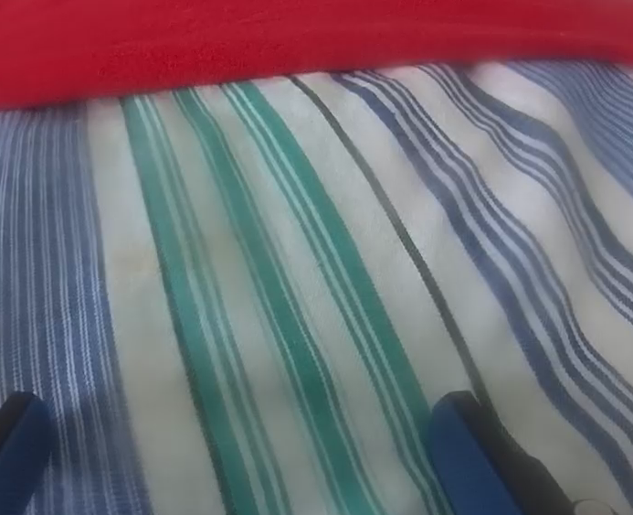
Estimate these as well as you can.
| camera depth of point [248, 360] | 11.9 centimetres |
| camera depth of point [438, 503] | 9.7 centimetres |
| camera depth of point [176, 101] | 19.1 centimetres |
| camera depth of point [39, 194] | 16.0 centimetres |
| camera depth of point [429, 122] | 16.8 centimetres |
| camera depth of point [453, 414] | 9.9 centimetres |
